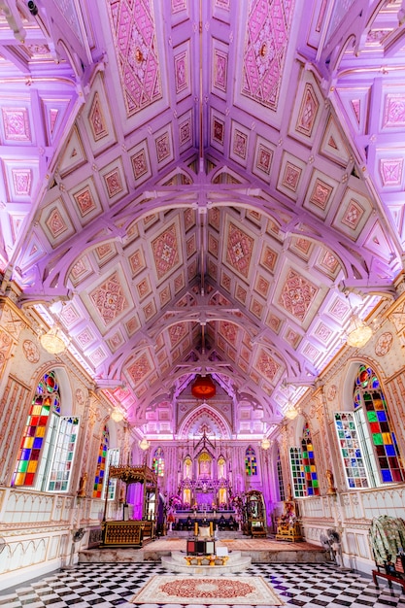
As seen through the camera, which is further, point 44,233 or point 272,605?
point 44,233

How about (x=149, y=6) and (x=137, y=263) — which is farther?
(x=137, y=263)

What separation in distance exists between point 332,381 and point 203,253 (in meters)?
6.94

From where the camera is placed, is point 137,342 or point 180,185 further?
point 137,342

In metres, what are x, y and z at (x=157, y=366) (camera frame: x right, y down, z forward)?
(-2.42, 3.39, 17.80)

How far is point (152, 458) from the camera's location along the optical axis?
70.4ft

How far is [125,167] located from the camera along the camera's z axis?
881 cm

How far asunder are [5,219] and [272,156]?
6682 millimetres

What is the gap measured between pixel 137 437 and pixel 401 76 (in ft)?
65.5

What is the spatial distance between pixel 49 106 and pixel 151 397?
15111 mm

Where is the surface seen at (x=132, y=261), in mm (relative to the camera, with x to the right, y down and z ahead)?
(-2353, -1422, 11055)

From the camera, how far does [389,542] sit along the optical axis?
21.8 ft

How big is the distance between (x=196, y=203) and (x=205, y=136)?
8.13ft

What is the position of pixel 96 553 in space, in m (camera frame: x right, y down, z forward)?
(-3.36, 7.90, 10.41)

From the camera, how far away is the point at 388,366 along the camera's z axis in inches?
297

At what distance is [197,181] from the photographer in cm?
999

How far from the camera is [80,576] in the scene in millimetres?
8273

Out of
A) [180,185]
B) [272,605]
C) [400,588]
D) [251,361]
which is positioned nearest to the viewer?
[272,605]

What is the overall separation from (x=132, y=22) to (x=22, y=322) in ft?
22.2

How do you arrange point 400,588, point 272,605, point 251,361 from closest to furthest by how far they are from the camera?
point 272,605
point 400,588
point 251,361

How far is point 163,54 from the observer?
7.69 metres

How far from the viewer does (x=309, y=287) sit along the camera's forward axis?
10.4m

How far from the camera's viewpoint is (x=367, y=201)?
7195 millimetres
